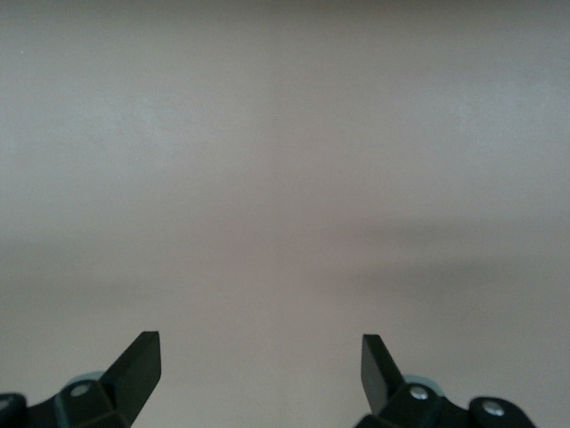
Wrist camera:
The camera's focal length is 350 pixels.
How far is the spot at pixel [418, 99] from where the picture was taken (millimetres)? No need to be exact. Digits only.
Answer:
505
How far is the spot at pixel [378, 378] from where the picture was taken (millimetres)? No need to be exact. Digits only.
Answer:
119
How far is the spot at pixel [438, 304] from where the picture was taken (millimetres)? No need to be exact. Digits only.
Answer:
561
